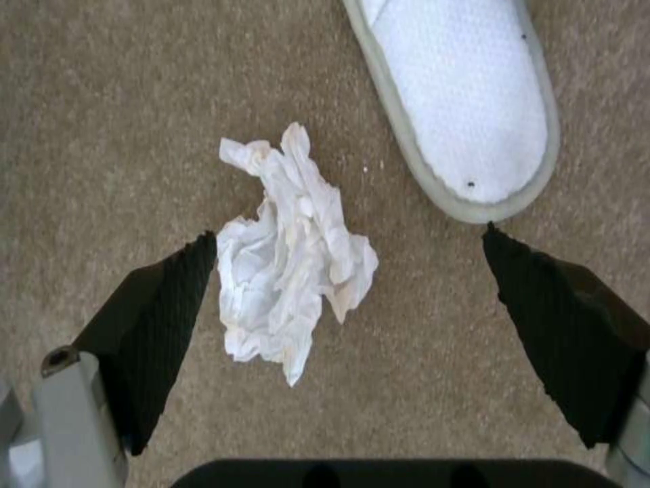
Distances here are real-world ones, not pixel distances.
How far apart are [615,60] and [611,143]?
0.118ft

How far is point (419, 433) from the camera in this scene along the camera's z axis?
0.21 metres

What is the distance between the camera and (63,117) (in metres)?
0.19

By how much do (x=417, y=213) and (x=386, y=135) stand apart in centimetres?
3.9

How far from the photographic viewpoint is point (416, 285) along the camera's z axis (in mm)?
200

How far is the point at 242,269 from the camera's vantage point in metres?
0.18

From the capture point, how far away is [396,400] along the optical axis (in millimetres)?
204

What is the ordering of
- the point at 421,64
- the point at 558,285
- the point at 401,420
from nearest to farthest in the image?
the point at 558,285
the point at 421,64
the point at 401,420

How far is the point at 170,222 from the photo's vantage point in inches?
7.65

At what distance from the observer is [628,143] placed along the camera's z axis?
19.9 cm

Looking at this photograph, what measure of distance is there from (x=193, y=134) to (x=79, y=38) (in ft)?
0.25

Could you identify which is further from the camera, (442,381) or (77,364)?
(442,381)

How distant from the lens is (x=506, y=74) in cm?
17.6

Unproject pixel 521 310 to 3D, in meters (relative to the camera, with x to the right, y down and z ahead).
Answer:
(0.062, 0.016, 0.105)

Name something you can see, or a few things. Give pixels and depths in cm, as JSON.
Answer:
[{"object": "crumpled tissue", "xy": [291, 253], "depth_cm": 17.6}, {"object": "white slipper", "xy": [468, 101], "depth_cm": 17.6}]

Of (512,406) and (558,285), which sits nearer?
(558,285)

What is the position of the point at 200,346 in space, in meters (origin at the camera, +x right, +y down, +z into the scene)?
(-0.076, 0.046, 0.199)

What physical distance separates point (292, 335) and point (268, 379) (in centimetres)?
4.3
